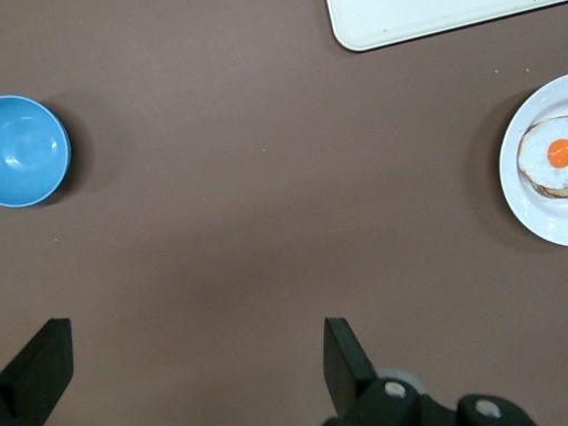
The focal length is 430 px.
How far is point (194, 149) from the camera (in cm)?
56.0
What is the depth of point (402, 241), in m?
0.570
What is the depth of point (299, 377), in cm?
58.9
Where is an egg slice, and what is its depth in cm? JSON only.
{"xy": [547, 147], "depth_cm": 52.8}
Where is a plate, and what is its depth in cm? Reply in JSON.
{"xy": [547, 216], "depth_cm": 54.7}
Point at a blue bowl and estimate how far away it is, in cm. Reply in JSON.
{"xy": [13, 147], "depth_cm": 54.9}
